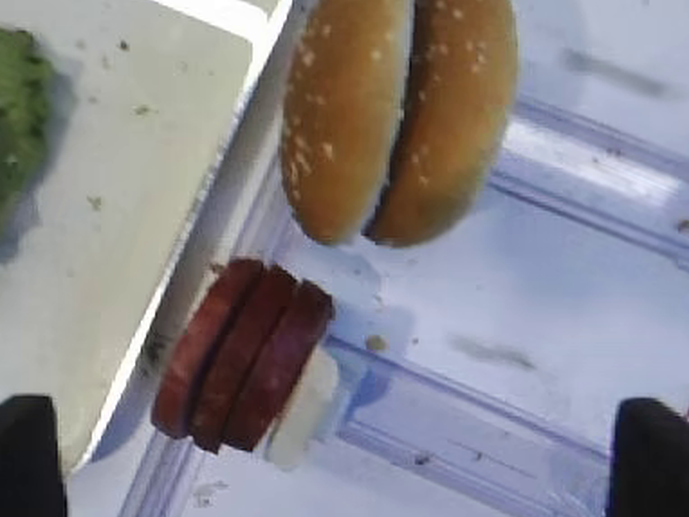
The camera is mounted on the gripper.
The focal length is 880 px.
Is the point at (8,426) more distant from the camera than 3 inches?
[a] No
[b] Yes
[b]
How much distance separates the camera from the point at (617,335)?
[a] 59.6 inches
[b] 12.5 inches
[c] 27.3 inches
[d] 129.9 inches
[b]
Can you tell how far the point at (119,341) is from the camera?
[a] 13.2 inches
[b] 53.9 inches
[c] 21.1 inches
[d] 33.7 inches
[a]
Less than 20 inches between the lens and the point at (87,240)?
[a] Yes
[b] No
[a]
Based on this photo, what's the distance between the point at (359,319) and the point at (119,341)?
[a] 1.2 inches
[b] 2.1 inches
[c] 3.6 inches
[c]
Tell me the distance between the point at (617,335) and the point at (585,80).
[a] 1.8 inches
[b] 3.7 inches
[b]
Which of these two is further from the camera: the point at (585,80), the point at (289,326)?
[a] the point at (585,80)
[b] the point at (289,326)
[a]
